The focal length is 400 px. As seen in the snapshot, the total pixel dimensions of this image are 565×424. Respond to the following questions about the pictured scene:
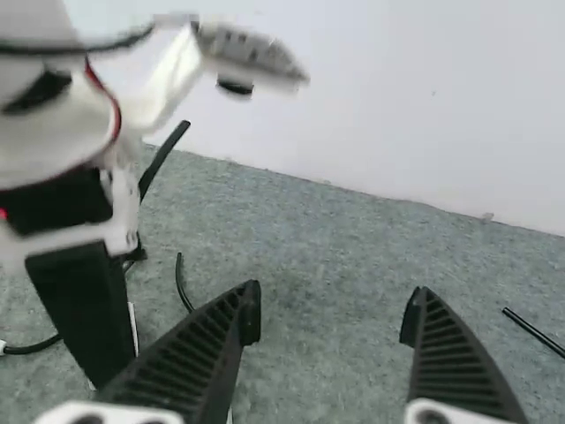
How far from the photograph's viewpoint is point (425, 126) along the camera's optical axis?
0.436m

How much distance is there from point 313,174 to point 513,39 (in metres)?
0.245

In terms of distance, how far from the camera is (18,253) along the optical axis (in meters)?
0.137

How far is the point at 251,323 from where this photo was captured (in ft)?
0.391

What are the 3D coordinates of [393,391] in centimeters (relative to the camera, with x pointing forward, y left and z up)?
(26.7, -6.8, -11.9)

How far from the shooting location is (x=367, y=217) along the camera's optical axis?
44.1 centimetres

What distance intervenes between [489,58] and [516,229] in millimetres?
204

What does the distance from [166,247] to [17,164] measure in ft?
0.768

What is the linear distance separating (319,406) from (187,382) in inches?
7.41

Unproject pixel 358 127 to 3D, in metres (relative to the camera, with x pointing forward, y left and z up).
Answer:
(0.450, -0.077, 0.097)

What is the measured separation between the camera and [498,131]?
425 millimetres

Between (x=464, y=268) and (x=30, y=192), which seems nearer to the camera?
(x=30, y=192)

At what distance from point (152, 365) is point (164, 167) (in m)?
0.400

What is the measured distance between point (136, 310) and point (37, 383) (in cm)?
7.3

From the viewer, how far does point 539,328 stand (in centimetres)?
34.1

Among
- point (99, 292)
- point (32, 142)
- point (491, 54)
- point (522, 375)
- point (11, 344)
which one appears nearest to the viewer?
point (32, 142)

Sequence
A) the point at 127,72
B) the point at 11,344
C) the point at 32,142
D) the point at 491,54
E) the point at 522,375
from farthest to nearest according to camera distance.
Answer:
1. the point at 127,72
2. the point at 491,54
3. the point at 522,375
4. the point at 11,344
5. the point at 32,142

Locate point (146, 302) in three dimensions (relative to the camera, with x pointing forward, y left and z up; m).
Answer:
(0.296, 0.106, -0.066)

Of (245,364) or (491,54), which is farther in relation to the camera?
(491,54)

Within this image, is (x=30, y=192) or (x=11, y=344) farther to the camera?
(x=11, y=344)

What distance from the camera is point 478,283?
377mm

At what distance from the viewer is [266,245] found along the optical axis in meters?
0.374

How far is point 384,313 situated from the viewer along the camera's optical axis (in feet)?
1.063
